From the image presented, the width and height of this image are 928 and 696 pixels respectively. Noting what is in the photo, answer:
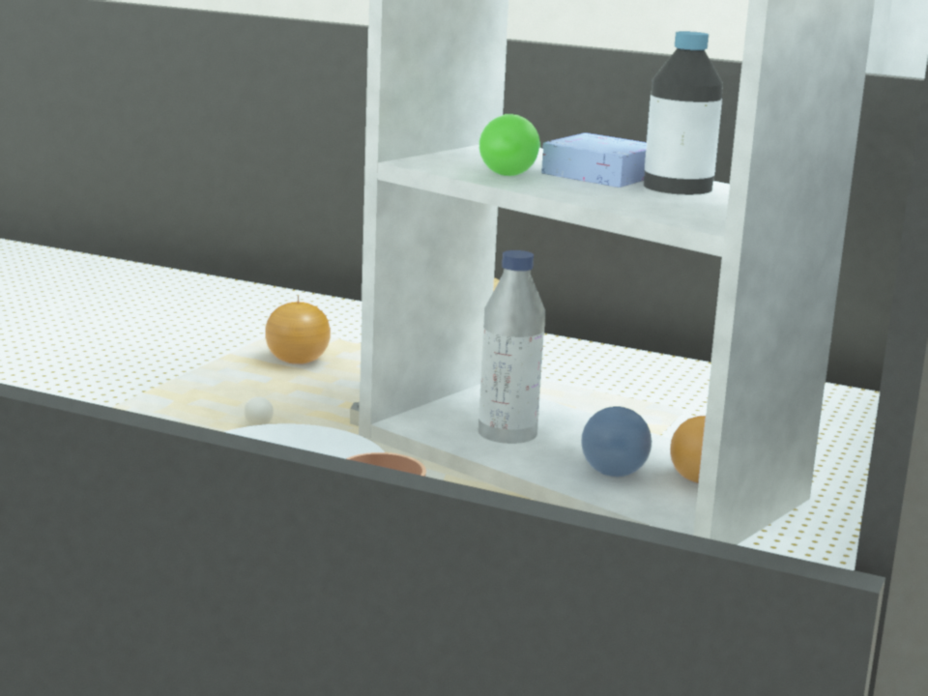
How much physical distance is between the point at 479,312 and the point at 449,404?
10.9 cm

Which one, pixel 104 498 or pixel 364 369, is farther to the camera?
pixel 364 369

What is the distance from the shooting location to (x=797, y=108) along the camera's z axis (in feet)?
3.90

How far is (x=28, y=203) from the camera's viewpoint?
2.24m

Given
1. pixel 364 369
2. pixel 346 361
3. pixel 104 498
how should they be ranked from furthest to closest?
pixel 346 361, pixel 364 369, pixel 104 498

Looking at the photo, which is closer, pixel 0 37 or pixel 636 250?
pixel 636 250

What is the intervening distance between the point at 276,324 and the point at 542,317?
1.230 feet

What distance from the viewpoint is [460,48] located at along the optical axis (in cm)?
145.9

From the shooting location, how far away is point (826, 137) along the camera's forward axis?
1.25 m

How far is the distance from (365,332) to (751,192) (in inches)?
17.93

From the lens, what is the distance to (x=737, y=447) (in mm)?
1250

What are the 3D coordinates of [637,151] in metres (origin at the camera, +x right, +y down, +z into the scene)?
(0.161, -0.182, 1.359)

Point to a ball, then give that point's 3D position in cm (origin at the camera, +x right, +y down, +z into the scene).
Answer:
[616, 441], at (14.0, 8.6, 135.1)

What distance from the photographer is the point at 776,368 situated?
4.183 feet

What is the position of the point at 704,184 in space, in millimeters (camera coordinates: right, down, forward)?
(218, -148, 1331)

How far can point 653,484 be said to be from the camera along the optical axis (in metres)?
1.38

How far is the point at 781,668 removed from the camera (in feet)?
2.56

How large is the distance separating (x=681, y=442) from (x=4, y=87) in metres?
1.31
